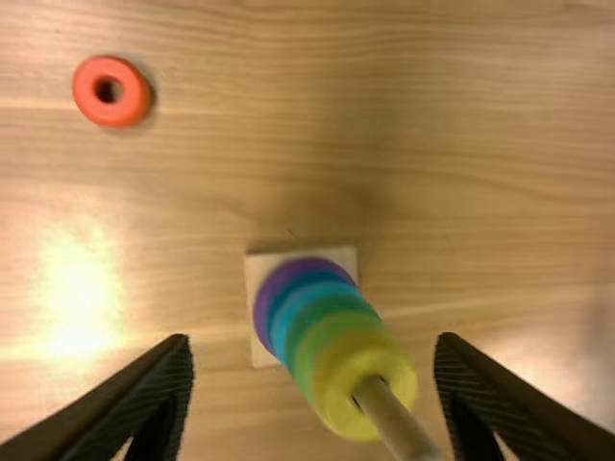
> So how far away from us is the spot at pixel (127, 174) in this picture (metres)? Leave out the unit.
0.255
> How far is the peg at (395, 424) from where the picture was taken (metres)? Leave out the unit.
0.136
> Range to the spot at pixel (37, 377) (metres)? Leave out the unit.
0.257
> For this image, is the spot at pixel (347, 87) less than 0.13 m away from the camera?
nope
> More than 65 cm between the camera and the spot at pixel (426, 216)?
nope
